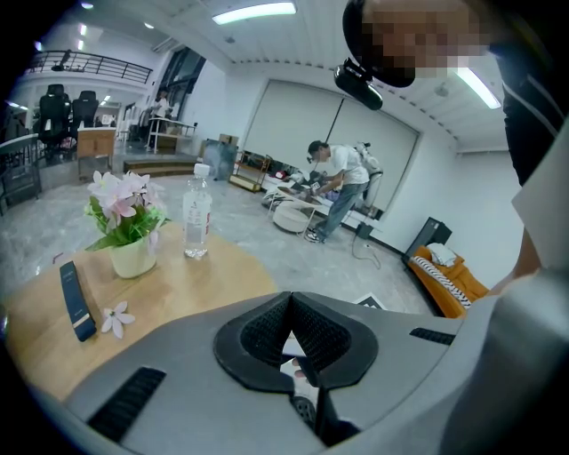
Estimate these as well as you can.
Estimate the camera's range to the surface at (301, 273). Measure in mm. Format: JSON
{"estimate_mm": 1097}
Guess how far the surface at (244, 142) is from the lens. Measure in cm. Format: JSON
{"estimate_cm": 276.5}
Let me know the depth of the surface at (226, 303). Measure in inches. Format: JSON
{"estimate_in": 9.5}
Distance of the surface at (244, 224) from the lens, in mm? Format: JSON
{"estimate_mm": 1458}
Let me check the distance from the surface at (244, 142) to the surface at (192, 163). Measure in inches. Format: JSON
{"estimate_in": 52.1}
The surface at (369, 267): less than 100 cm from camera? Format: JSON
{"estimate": false}
